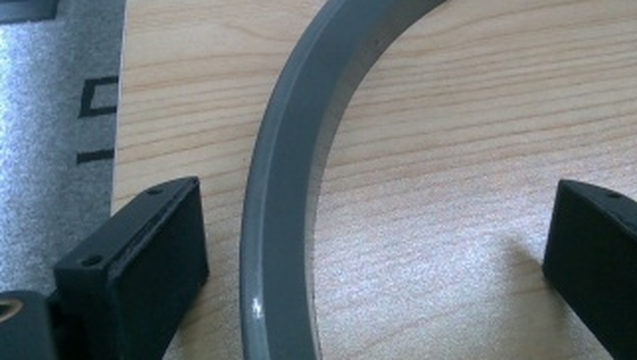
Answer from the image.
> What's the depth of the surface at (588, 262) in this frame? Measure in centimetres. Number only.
7.7
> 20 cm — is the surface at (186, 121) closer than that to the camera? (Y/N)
Y
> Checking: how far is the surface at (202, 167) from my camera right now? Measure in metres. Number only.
0.118
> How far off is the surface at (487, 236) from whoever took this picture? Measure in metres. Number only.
0.106
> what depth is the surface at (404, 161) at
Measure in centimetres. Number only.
11.7
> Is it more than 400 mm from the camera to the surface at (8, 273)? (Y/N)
Y
